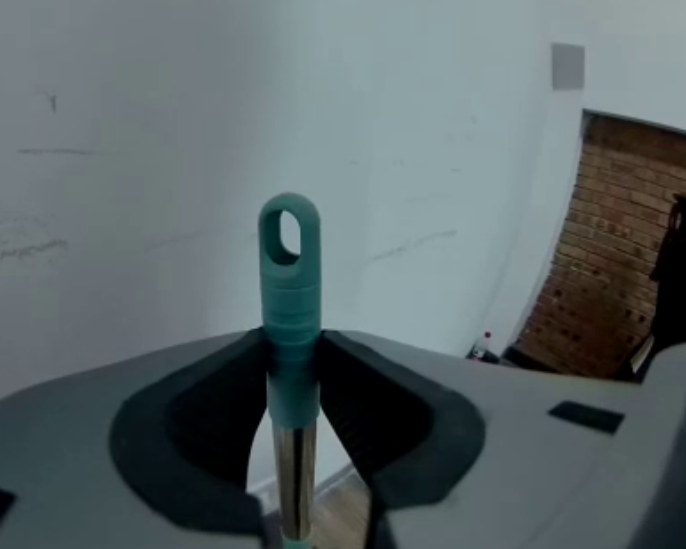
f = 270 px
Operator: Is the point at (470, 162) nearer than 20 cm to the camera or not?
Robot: no
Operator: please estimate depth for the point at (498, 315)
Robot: roughly 135.0 cm
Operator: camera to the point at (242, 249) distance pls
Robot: roughly 19.9 cm
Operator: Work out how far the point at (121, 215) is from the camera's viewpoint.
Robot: roughly 12.4 cm
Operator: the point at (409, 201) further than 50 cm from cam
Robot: no
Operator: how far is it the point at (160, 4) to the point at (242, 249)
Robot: roughly 17.8 cm
